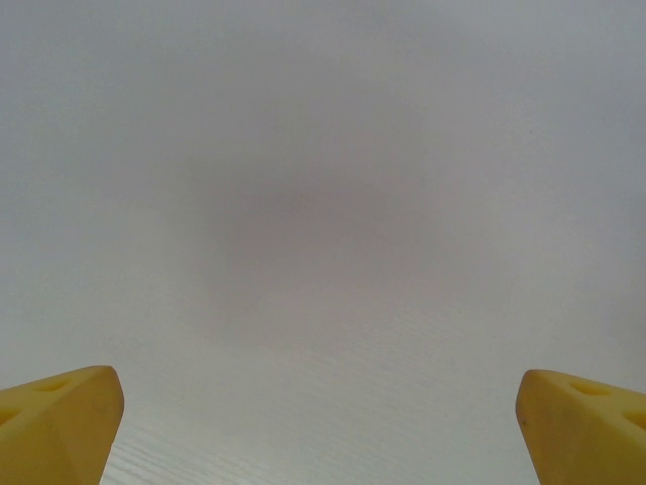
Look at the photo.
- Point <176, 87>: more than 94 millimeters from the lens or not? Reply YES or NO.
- YES
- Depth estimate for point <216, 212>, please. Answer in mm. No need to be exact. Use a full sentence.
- In this image, the depth of point <216, 212> is roughly 196 millimeters.
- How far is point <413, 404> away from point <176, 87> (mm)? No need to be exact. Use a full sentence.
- Measured point to point, point <413, 404> and point <176, 87> are 202 millimeters apart.
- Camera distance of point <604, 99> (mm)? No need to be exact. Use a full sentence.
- Along the camera's viewing axis, point <604, 99> is 252 millimeters out.
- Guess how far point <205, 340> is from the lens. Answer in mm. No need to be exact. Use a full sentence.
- Point <205, 340> has a depth from the camera of 187 millimeters.
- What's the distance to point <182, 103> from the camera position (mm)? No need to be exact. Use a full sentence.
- The z-distance from the camera to point <182, 103> is 201 millimeters.
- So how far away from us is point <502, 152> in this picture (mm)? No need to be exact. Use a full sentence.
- The photo places point <502, 152> at a depth of 232 millimeters.
